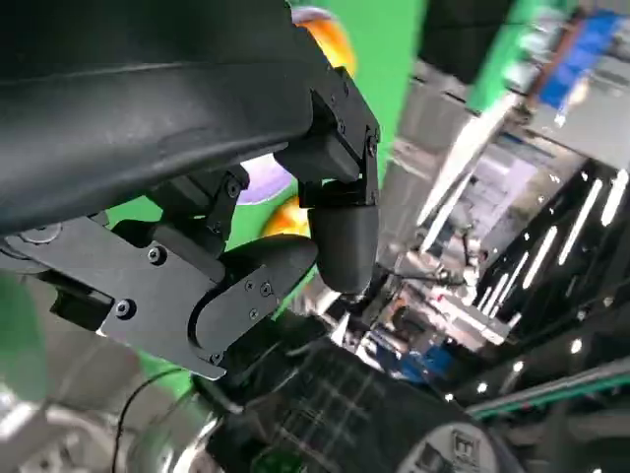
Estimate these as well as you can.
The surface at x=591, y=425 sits 3.34 meters from the camera.
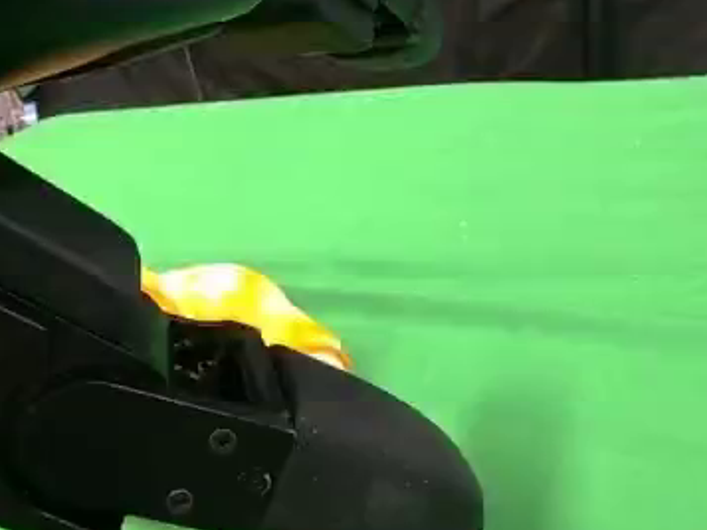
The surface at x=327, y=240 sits 0.36 meters from the camera.
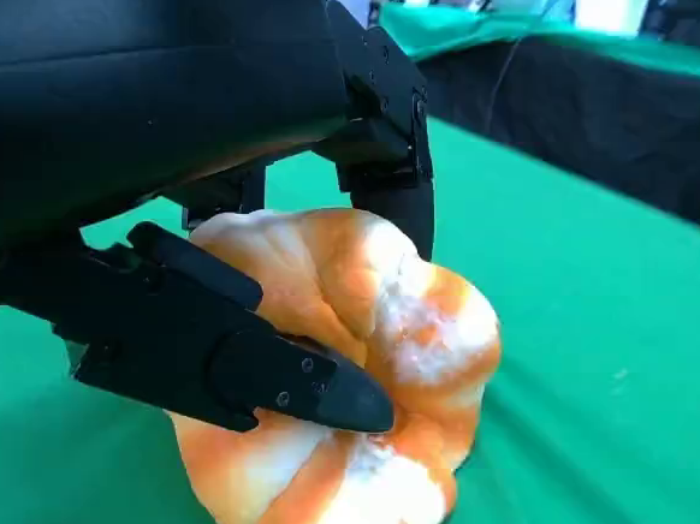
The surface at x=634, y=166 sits 0.79 meters from the camera.
